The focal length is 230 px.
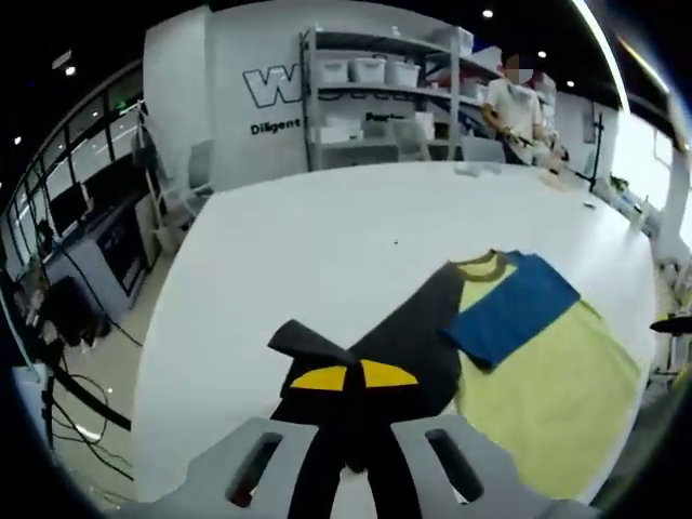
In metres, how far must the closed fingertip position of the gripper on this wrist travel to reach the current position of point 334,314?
0.181

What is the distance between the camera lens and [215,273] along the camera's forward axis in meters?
0.381

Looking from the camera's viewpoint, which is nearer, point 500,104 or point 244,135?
point 500,104

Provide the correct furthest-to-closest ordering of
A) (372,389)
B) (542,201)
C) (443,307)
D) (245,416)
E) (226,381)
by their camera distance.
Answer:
(542,201)
(443,307)
(226,381)
(245,416)
(372,389)

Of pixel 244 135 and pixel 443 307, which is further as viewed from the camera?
pixel 244 135

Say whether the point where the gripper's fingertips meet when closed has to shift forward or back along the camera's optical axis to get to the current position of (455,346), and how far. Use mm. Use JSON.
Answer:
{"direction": "forward", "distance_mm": 116}

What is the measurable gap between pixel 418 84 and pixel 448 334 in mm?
3109

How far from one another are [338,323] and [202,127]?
7.409 feet

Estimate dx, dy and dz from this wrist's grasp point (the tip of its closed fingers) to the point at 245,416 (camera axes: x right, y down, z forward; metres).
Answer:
(-0.110, 0.118, 0.059)

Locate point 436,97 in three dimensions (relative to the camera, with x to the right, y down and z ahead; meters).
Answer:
(1.108, -2.099, 2.304)

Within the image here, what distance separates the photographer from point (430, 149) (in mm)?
2490

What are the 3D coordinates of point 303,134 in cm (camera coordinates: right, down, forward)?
(-52.1, -135.1, 220.2)

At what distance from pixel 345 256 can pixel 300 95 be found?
2.366m

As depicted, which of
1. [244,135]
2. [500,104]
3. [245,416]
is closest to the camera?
[245,416]

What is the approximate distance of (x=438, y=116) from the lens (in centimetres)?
250.0

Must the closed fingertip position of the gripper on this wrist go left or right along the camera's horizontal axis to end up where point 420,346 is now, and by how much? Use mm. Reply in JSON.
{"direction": "right", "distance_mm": 83}

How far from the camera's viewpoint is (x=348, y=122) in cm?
201.1

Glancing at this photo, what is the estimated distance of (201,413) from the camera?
0.577 feet

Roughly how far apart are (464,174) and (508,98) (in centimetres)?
98.8

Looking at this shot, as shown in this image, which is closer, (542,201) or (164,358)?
(164,358)

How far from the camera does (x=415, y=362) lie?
229 millimetres

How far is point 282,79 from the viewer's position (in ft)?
5.792

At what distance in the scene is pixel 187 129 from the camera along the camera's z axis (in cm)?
145.2

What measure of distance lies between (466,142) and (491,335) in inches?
49.88

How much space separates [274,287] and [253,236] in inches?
7.45

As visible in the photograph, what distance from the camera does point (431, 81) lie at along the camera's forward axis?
2.215 metres

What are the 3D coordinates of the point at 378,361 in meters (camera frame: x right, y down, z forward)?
(0.031, 0.114, 0.236)
